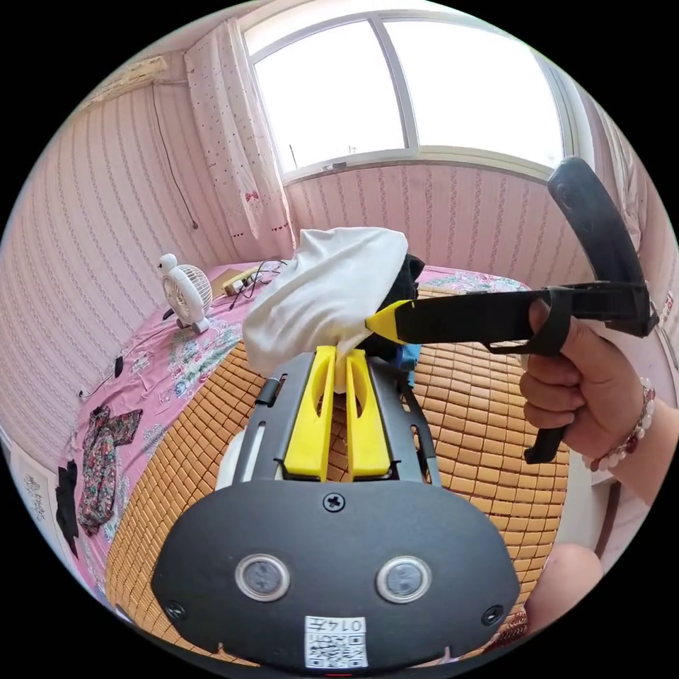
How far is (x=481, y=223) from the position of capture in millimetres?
798

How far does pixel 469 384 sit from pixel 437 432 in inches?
4.69

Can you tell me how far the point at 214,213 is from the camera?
119.8 cm

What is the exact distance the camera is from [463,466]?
0.790 ft

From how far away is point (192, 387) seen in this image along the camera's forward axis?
46.4cm

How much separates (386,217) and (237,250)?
48.79 inches

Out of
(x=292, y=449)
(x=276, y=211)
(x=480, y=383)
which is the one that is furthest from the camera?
(x=276, y=211)

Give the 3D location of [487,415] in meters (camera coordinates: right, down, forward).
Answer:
(0.255, 0.124, 0.284)

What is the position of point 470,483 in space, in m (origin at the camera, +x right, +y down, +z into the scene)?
(0.193, 0.209, 0.220)

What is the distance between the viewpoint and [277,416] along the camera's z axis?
7.4 cm

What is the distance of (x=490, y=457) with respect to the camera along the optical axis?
0.772 feet

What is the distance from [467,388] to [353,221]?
118.6cm

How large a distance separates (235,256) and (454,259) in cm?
169.8

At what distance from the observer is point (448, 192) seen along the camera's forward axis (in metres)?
0.77

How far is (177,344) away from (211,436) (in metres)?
0.49

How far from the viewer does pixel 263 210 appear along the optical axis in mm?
1141

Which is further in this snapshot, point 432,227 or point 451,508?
point 432,227

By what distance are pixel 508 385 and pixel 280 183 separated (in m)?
1.52

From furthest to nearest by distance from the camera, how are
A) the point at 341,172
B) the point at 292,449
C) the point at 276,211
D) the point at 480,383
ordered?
the point at 276,211 > the point at 341,172 > the point at 480,383 > the point at 292,449

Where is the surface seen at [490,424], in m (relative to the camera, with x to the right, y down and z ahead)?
(0.254, 0.136, 0.272)

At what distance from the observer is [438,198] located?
0.82 meters

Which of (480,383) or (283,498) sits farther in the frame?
(480,383)

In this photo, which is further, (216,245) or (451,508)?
(216,245)
